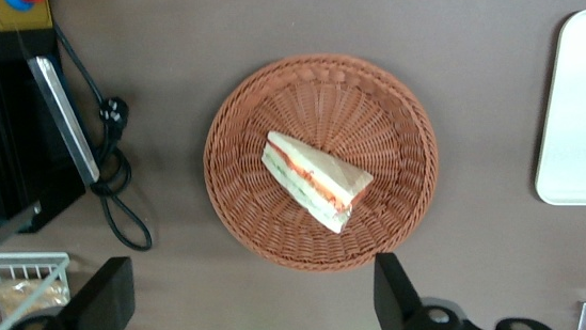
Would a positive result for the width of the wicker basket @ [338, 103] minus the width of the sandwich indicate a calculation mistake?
no

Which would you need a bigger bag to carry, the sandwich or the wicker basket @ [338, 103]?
the wicker basket

